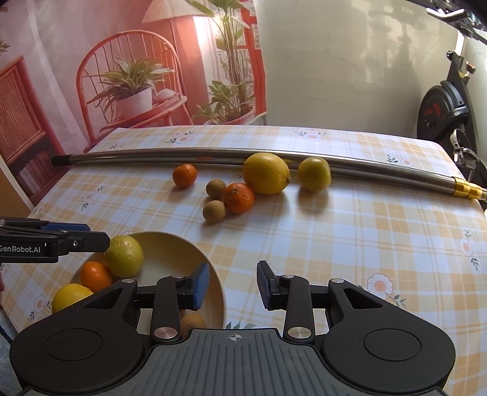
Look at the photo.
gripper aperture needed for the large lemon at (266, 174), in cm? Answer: 6 centimeters
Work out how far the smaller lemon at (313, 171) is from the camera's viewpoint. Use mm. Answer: 272 millimeters
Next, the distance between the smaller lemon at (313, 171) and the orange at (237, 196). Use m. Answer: 0.10 meters
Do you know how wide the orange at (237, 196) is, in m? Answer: 0.04 meters
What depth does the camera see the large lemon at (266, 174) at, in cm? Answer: 27 centimeters
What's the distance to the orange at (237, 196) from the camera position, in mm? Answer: 271 millimeters
